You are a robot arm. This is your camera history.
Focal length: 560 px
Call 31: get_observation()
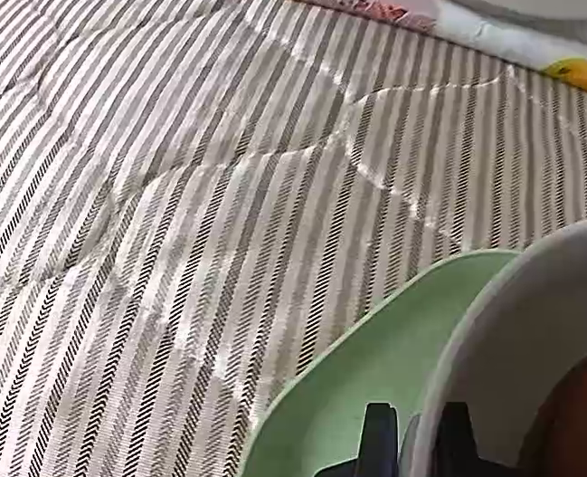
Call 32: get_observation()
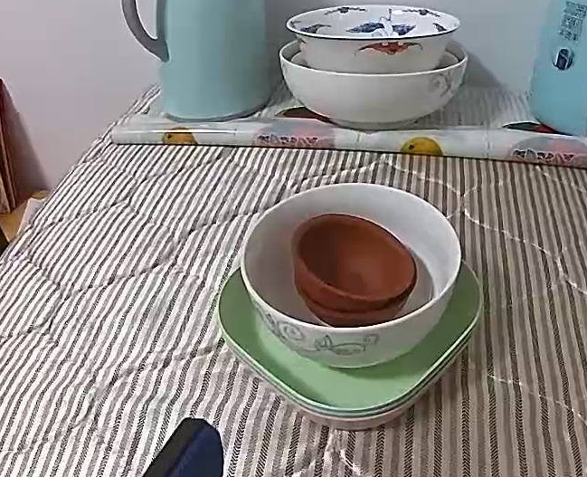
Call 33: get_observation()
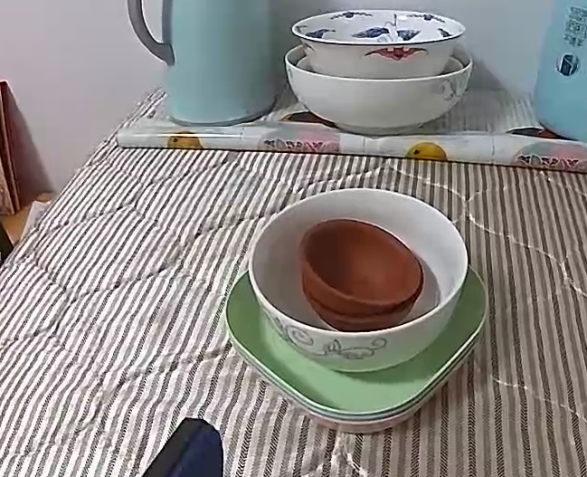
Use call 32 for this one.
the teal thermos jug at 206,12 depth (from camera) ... 54cm
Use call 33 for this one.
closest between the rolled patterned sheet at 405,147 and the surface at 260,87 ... The rolled patterned sheet at 405,147
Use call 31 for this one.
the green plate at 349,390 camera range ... 14cm
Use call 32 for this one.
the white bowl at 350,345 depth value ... 27cm
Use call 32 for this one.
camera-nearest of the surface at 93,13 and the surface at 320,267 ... The surface at 320,267
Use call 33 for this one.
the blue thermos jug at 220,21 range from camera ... 54cm
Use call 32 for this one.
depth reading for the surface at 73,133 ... 82cm
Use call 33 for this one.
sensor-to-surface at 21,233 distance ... 80cm
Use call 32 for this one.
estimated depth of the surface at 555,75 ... 51cm
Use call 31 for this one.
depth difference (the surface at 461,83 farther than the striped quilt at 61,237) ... 6cm
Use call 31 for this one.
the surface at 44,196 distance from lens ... 21cm
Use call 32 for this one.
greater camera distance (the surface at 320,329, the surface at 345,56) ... The surface at 345,56
